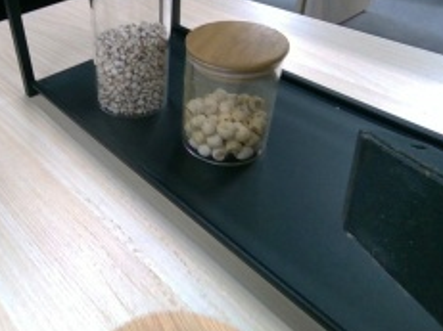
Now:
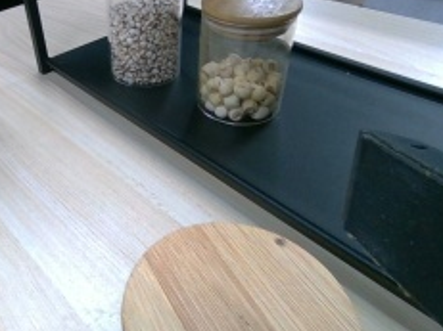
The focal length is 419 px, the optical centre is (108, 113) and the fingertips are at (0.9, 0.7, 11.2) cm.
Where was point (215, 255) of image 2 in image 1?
out of view
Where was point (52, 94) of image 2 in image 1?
[37, 120]
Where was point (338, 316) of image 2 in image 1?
out of view
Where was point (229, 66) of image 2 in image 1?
[215, 101]
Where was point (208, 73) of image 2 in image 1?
[192, 111]
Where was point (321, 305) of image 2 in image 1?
out of view
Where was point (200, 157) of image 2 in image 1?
[179, 202]
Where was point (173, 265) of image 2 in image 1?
out of view
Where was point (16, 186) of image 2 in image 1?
out of view
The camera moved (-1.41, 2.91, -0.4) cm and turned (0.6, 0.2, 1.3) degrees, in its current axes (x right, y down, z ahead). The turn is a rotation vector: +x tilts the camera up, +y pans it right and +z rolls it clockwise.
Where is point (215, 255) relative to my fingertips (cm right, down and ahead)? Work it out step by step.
Same point in image 1: out of view, so can't triangulate
Estimated depth ≈ 11.5 cm
Right of the camera = (x − centre x) × depth / focal length = (215 − 108) × 11.5 / 419 = 2.9 cm
Down from the camera = (y − centre y) × depth / focal length = (255 − 113) × 11.5 / 419 = 3.9 cm
From the fingertips = (right, down, depth) − fingertips = (2.9, 3.9, 11.5) − (0.9, 0.7, 11.2) = (2.0, 3.2, 0.3) cm
Between the fingers? no
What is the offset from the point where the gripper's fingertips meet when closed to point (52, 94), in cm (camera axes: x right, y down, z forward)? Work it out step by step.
Same point in image 1: (37, 120)
Lens distortion: small
Corrected for the turn = (37, 120) rotated by (-0.6, -0.2, -1.3) degrees = (36, 126)
Disparity in y = 126 − 94 = 32 px
Pixels from centre = 126 − 113 = 13 px
Depth = (focal length × move down − pixels from centre × move ahead) / disparity = (419 × 2.91 − 13 × (-0.4)) / 32 = (1219.29 − (-5.2)) / 32 = 1224.49 / 32 = 38.3 cm
Right of the camera = (x − centre x) × depth / focal length = (52 − 108) × 38.3 / 419 = -5.1 cm
Down from the camera = (y − centre y) × depth / focal length = (94 − 113) × 38.3 / 419 = -1.7 cm
From the fingertips = (right, down, depth) − fingertips = (-5.1, -1.7, 38.3) − (0.9, 0.7, 11.2) = (-6.0, -2.4, 27.1) cm
Between the fingers? no
